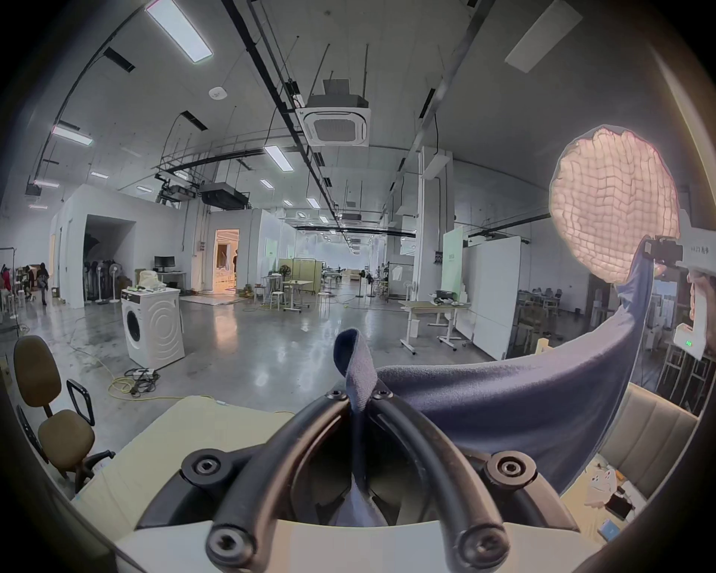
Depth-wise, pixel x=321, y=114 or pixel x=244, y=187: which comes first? pixel x=321, y=114
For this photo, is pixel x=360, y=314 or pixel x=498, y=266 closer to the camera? pixel x=498, y=266
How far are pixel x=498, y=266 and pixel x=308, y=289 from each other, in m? 5.27
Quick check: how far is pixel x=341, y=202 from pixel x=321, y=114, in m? 5.45
